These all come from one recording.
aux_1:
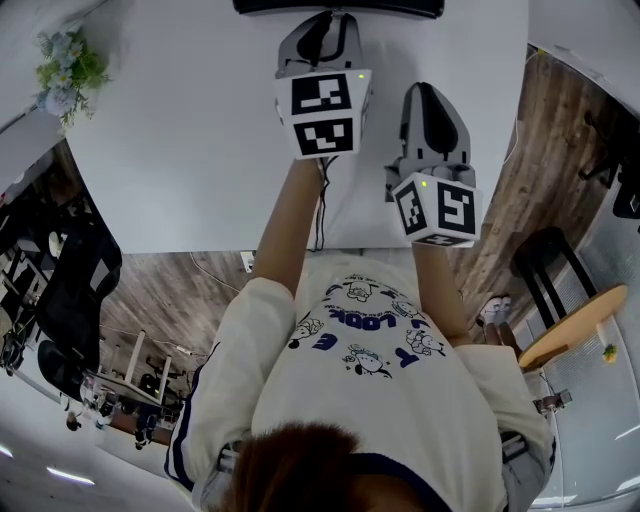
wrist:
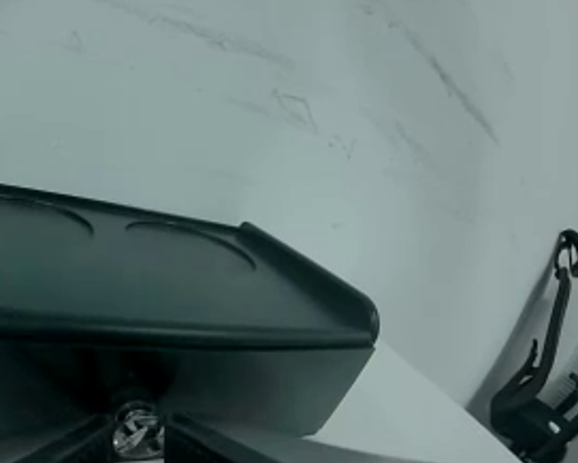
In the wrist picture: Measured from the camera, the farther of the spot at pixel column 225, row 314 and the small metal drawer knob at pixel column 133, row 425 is the spot at pixel column 225, row 314.
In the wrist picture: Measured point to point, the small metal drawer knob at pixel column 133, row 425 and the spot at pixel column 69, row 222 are 96 millimetres apart.
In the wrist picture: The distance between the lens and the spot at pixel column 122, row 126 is 177 millimetres.
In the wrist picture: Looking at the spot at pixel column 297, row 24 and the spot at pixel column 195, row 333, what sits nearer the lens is the spot at pixel column 195, row 333.
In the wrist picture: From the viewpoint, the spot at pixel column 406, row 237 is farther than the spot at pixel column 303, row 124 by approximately 163 millimetres.
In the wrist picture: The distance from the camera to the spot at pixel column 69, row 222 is 124 millimetres.
